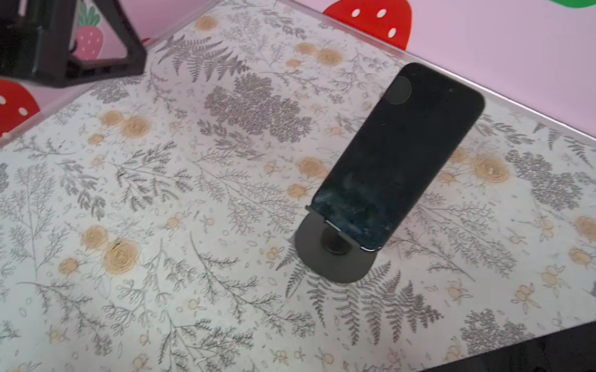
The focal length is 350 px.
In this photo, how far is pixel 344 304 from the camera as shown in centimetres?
35.4

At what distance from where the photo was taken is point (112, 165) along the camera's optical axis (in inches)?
16.47

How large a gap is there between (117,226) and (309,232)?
0.217 m

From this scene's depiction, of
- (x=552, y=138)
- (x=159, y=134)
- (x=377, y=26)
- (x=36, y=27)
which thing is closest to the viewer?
(x=36, y=27)

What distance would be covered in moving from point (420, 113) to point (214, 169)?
0.233m

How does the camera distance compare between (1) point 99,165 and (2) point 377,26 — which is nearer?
(1) point 99,165

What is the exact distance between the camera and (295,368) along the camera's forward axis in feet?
1.033

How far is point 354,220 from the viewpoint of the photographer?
320 mm

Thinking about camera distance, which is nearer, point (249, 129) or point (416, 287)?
point (416, 287)

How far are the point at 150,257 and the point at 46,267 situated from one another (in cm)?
11.4

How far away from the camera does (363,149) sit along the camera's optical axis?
32.9 centimetres

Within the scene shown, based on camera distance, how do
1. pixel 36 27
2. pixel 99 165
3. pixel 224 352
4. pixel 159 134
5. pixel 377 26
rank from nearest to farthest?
1. pixel 36 27
2. pixel 224 352
3. pixel 99 165
4. pixel 159 134
5. pixel 377 26

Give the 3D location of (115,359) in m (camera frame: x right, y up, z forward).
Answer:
(-0.169, -0.150, 0.295)

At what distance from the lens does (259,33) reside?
59.6 cm

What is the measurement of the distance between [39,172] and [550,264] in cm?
58.3

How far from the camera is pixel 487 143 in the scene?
496 millimetres

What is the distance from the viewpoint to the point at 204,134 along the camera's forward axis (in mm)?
463

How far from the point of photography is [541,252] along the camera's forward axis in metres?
0.413

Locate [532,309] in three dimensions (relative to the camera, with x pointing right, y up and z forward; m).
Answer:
(0.215, -0.111, 0.376)

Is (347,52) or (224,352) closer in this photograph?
(224,352)

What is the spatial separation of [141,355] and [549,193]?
1.543 ft

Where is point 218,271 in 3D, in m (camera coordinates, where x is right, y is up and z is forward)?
(-0.084, -0.083, 0.358)

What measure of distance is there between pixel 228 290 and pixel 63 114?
0.348m
